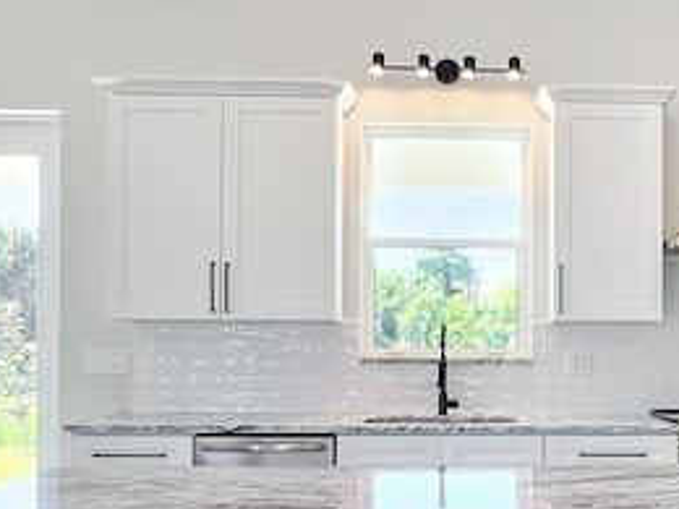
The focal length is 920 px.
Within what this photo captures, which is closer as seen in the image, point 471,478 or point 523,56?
point 471,478

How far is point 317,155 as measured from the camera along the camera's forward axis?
13.9 feet

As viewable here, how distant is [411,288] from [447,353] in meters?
0.37

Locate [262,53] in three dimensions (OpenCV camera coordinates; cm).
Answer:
(-34, -96, 469)

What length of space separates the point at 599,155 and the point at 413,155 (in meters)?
0.96

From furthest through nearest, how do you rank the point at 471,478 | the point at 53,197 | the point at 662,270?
the point at 53,197
the point at 662,270
the point at 471,478

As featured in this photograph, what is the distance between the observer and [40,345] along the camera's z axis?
4876mm

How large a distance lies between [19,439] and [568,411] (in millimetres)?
2676

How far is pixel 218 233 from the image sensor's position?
426 centimetres

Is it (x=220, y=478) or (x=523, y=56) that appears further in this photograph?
(x=523, y=56)

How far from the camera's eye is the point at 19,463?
4.87 metres

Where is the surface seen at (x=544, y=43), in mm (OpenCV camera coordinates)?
(1009, -1038, 4491)

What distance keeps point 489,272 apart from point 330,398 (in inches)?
38.8

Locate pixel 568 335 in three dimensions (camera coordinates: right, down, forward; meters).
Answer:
(1.11, 0.39, 4.38)

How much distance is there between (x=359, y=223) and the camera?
15.0 ft

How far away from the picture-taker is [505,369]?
4434 millimetres

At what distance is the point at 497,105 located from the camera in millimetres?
4531

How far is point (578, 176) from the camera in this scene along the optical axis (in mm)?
4093

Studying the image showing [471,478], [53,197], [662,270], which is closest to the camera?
[471,478]

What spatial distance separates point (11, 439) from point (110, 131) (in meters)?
1.64

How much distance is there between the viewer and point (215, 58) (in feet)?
15.5

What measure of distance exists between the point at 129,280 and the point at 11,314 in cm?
91
